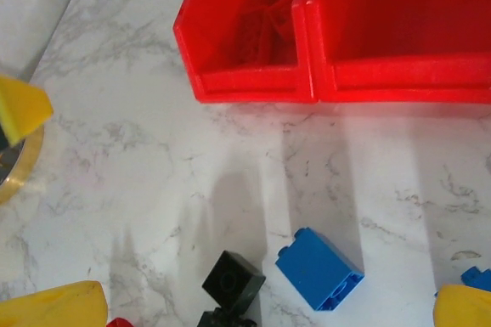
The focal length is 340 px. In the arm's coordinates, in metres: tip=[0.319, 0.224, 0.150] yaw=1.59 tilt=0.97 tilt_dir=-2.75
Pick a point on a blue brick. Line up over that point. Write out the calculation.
Blue brick: at (320, 267)
Spot straight below the gripper: (377, 316)
Error right in the image ≈ -0.022 m
Error up in the image ≈ 0.025 m
Image right, in the arm's axes = (cos(yaw), sin(yaw)) = (cos(1.59), sin(1.59)) = (-0.019, 1.000)
Image up, in the arm's axes = (-sin(yaw), cos(yaw)) = (-1.000, -0.019)
Move = error right · image right + error up · image up = -0.022 · (-0.019, 1.000) + 0.025 · (-1.000, -0.019) = (-0.025, -0.022) m
New position = tip + move = (0.319, 0.224) + (-0.025, -0.022) = (0.294, 0.202) m
Length of the move = √((-0.025)² + (-0.022)²) = 0.033 m
Lined up before moving (within 0.02 m)? 0.033 ≥ 0.02, so no
